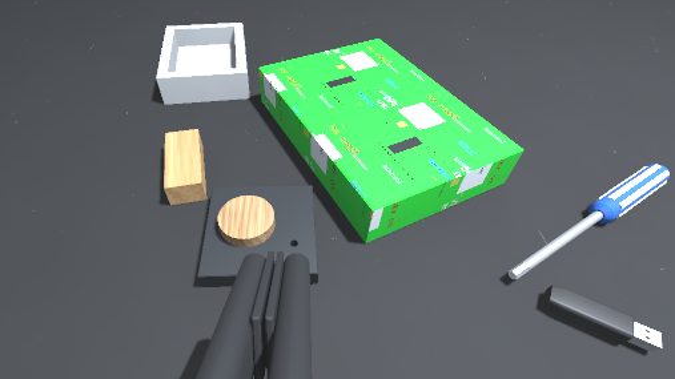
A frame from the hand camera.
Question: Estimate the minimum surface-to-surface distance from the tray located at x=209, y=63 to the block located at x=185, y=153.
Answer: 5 centimeters.

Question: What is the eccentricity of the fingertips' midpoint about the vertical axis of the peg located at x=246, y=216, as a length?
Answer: 7 centimeters.

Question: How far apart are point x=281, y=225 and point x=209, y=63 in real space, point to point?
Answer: 19 centimeters.

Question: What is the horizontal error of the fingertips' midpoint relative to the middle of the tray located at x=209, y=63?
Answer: 24 centimeters.

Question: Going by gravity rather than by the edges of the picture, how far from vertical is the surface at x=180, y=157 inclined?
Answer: 90°.

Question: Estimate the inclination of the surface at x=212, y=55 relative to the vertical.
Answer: 90°.

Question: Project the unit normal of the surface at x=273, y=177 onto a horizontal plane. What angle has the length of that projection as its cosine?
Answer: 90°.

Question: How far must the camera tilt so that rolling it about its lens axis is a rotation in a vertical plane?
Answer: 47°.

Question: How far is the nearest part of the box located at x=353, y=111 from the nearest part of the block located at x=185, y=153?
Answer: 6 centimeters.

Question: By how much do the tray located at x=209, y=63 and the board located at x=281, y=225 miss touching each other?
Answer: 10 centimeters.

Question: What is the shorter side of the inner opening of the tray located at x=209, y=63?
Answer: 5 centimeters.

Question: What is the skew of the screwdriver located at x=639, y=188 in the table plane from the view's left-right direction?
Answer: 35°.

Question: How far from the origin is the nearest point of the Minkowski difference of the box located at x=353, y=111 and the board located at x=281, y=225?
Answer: 1 centimeter.

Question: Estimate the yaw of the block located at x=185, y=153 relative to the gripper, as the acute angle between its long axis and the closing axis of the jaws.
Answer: 77°.

